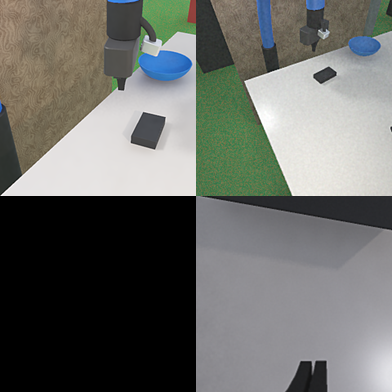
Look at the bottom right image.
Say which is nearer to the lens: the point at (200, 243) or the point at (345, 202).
The point at (345, 202)
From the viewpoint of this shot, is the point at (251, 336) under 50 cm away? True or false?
True
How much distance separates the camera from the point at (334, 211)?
19.5 cm
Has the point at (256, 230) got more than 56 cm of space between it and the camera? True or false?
False
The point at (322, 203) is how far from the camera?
19.5 cm
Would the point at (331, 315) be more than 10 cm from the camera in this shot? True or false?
True
